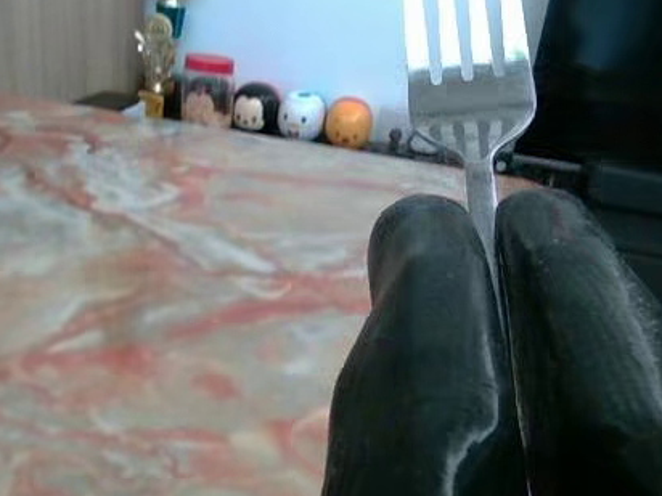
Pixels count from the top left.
Question: Looking at this photo, is the spot at [2, 371] or the spot at [502, 40] farther from where the picture was taken?
Answer: the spot at [2, 371]

Question: Check whether the camera can see a fork. Yes or no?
Answer: yes

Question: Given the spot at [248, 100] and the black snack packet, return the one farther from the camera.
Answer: black snack packet not found

